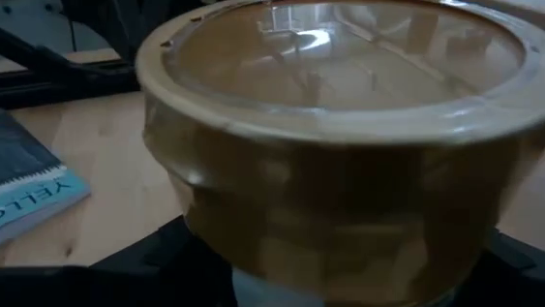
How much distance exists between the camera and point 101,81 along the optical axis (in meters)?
0.396

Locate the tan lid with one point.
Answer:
(351, 91)

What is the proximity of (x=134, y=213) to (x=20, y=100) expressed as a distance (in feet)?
0.839

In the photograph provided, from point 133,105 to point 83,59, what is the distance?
0.187 m

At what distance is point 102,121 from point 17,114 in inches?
4.11

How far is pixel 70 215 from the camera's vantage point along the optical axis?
9.74 inches

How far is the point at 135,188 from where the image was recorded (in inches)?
10.65

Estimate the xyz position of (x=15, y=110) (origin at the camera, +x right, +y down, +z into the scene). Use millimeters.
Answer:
(-303, -50, 379)

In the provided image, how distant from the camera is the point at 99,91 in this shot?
15.76 inches

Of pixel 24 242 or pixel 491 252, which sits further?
pixel 24 242

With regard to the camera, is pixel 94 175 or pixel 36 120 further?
pixel 36 120

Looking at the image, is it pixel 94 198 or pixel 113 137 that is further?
pixel 113 137

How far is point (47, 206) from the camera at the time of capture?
243 millimetres

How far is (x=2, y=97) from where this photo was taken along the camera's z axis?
0.373m

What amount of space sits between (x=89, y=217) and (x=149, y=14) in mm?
171

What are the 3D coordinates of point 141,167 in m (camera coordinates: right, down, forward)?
(-0.120, 0.012, 0.293)

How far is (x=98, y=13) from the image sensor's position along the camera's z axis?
16.4 cm

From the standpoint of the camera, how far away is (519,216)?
0.235 m
